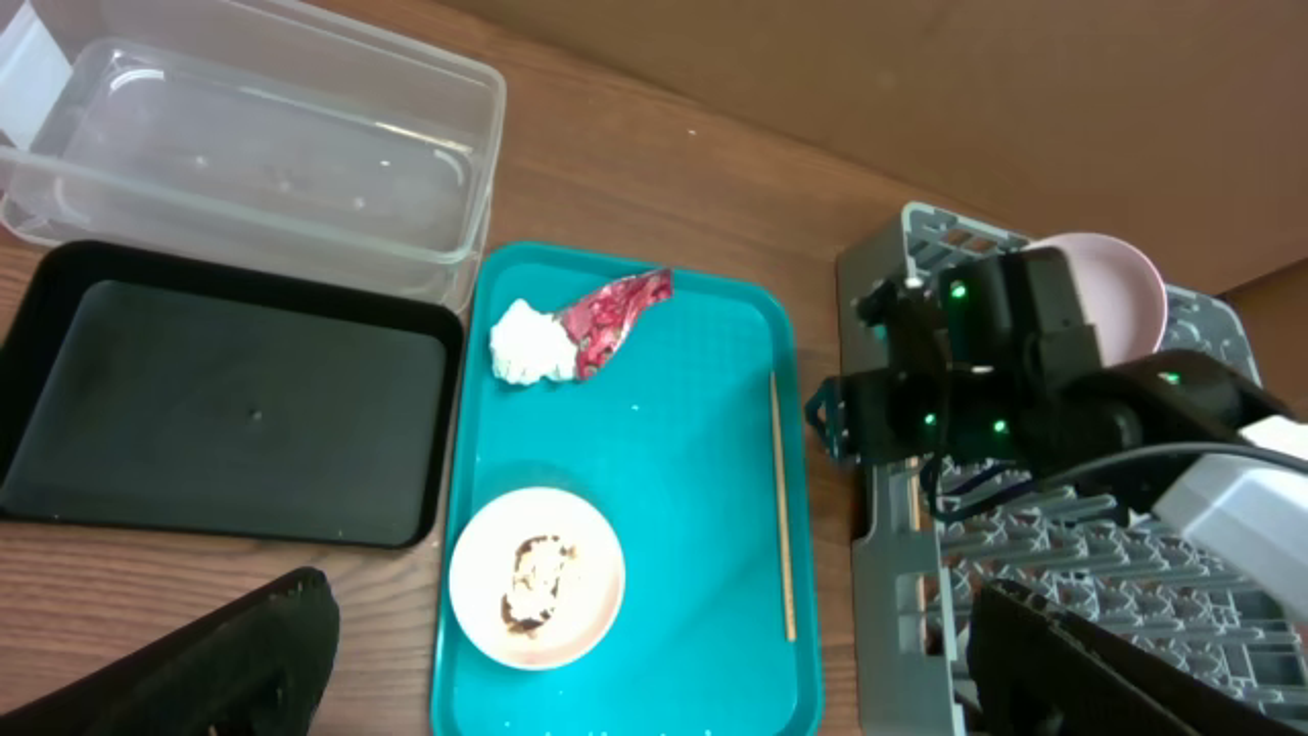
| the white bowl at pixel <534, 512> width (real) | 0.121 m |
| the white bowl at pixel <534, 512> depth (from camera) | 0.490 m |
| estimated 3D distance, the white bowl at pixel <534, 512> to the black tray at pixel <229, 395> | 0.231 m |
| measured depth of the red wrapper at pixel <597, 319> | 0.555 m |
